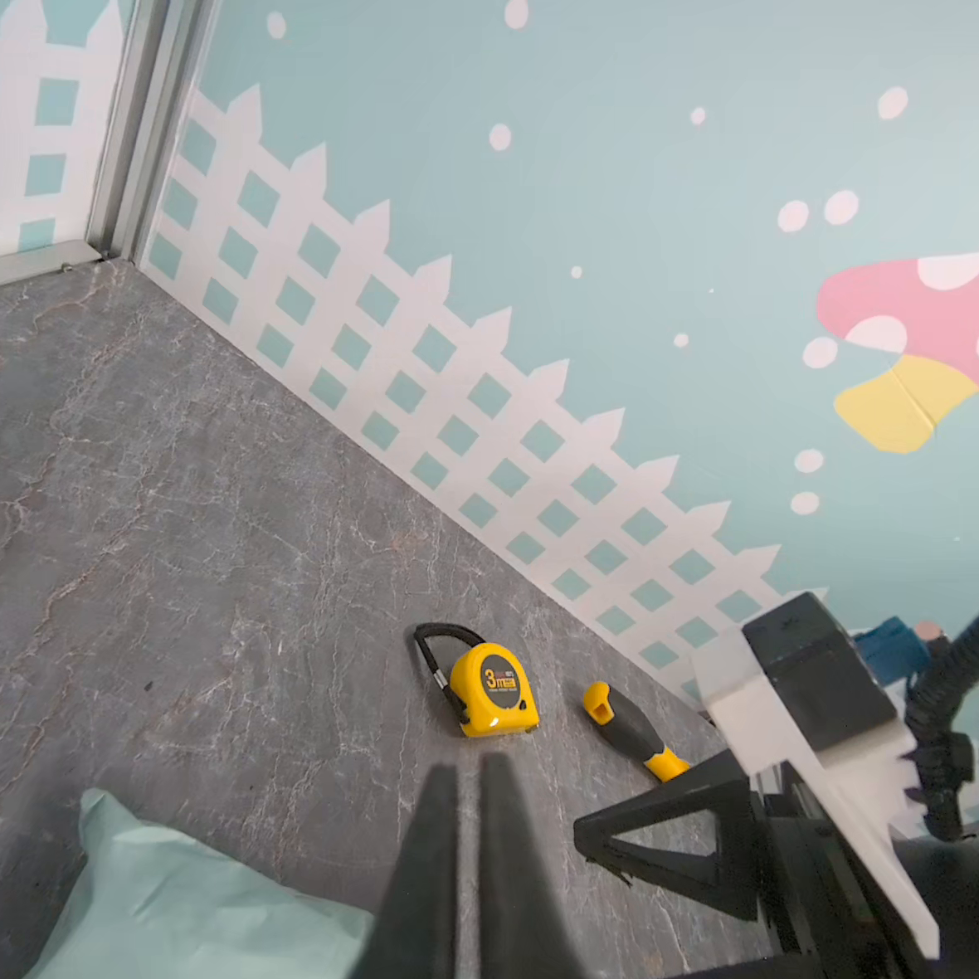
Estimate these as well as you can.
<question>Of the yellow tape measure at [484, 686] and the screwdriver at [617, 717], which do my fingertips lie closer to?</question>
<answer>Relative to the fingertips, the closer of the yellow tape measure at [484, 686] and the screwdriver at [617, 717] is the yellow tape measure.</answer>
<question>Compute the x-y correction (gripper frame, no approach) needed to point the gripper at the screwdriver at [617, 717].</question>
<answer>In the tool frame, pointing the fingers straight at the screwdriver at [617, 717] calls for a shift of 0.119 m right and 0.254 m down.</answer>
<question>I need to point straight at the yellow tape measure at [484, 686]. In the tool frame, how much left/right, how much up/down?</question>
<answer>To center the yellow tape measure at [484, 686] on the tool axis, the gripper moves 0.015 m right and 0.189 m down.</answer>
